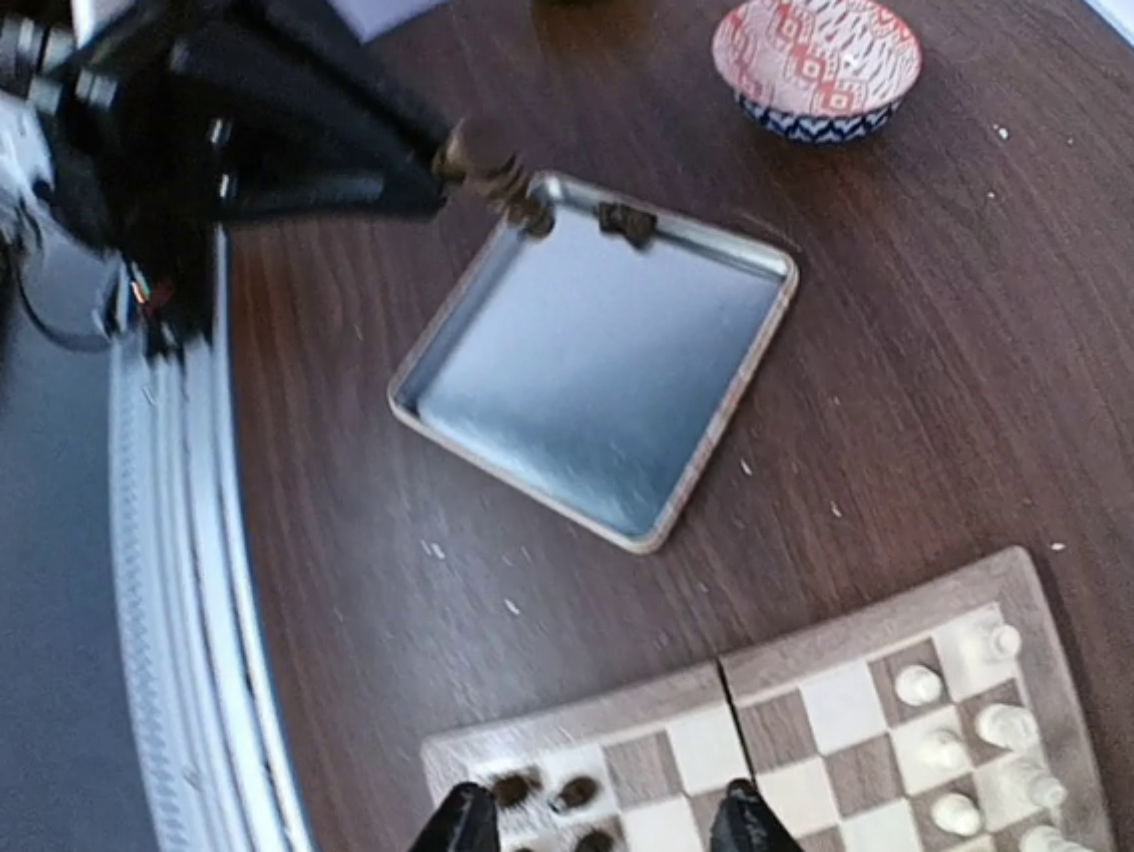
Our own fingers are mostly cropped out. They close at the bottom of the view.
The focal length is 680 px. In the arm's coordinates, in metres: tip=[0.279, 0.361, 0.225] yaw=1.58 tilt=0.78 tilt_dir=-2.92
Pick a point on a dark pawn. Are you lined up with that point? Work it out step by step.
Dark pawn: pixel (578, 792)
Going straight down, the gripper lands at: (697, 727)
Offset right in the picture ≈ -0.051 m
Offset up in the picture ≈ -0.028 m
Picture right, in the arm's axes = (cos(yaw), sin(yaw)) = (cos(1.58), sin(1.58)) = (-0.009, 1.000)
Picture up, in the arm's axes = (-sin(yaw), cos(yaw)) = (-1.000, -0.009)
Move = offset right * picture right + offset up * picture up = -0.051 * (-0.009, 1.000) + (-0.028) * (-1.000, -0.009) = (0.028, -0.051) m
Goal = tip + move = (0.279, 0.361) + (0.028, -0.051) = (0.307, 0.310) m
Length of the move = sqrt(0.028^2 + (-0.051)^2) = 0.058 m
Lined up (within 0.02 m)? 0.058 >= 0.02, so no
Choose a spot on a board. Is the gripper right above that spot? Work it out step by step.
Board: pixel (802, 712)
Going straight down, the gripper lands at: (697, 727)
Offset right in the picture ≈ 0.044 m
Offset up in the picture ≈ 0.004 m
Picture right, in the arm's axes = (cos(yaw), sin(yaw)) = (cos(1.58), sin(1.58)) = (-0.009, 1.000)
Picture up, in the arm's axes = (-sin(yaw), cos(yaw)) = (-1.000, -0.009)
Move = offset right * picture right + offset up * picture up = 0.044 * (-0.009, 1.000) + 0.004 * (-1.000, -0.009) = (-0.004, 0.044) m
Goal = tip + move = (0.279, 0.361) + (-0.004, 0.044) = (0.275, 0.405) m
Length of the move = sqrt((-0.004)^2 + 0.044^2) = 0.044 m
Lined up (within 0.02 m)? 0.044 >= 0.02, so no
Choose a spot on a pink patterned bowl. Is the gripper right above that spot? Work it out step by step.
Pink patterned bowl: pixel (818, 63)
Going straight down, the gripper lands at: (697, 727)
Offset right in the picture ≈ 0.107 m
Offset up in the picture ≈ 0.368 m
Picture right, in the arm's axes = (cos(yaw), sin(yaw)) = (cos(1.58), sin(1.58)) = (-0.009, 1.000)
Picture up, in the arm's axes = (-sin(yaw), cos(yaw)) = (-1.000, -0.009)
Move = offset right * picture right + offset up * picture up = 0.107 * (-0.009, 1.000) + 0.368 * (-1.000, -0.009) = (-0.369, 0.104) m
Goal = tip + move = (0.279, 0.361) + (-0.369, 0.104) = (-0.090, 0.465) m
Length of the move = sqrt((-0.369)^2 + 0.104^2) = 0.383 m
Lined up (within 0.02 m)? 0.383 >= 0.02, so no
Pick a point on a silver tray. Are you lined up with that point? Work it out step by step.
Silver tray: pixel (588, 361)
Going straight down, the gripper lands at: (697, 727)
Offset right in the picture ≈ -0.049 m
Offset up in the picture ≈ 0.183 m
Picture right, in the arm's axes = (cos(yaw), sin(yaw)) = (cos(1.58), sin(1.58)) = (-0.009, 1.000)
Picture up, in the arm's axes = (-sin(yaw), cos(yaw)) = (-1.000, -0.009)
Move = offset right * picture right + offset up * picture up = -0.049 * (-0.009, 1.000) + 0.183 * (-1.000, -0.009) = (-0.183, -0.051) m
Goal = tip + move = (0.279, 0.361) + (-0.183, -0.051) = (0.096, 0.310) m
Length of the move = sqrt((-0.183)^2 + (-0.051)^2) = 0.190 m
Lined up (within 0.02 m)? 0.190 >= 0.02, so no
